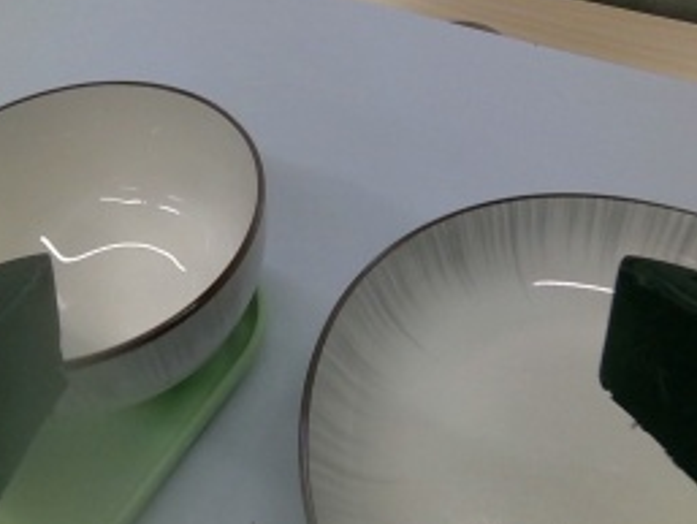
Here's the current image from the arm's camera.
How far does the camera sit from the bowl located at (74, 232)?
The depth is 217 mm.
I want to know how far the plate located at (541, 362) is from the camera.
I'd say 205 mm.
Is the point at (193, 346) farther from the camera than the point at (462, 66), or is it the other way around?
The point at (462, 66) is further.
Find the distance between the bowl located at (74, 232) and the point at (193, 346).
96 mm
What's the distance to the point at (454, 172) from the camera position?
It's roughly 267 mm from the lens.
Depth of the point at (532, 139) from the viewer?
Around 282 mm.
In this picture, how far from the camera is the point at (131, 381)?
The depth is 146 mm.
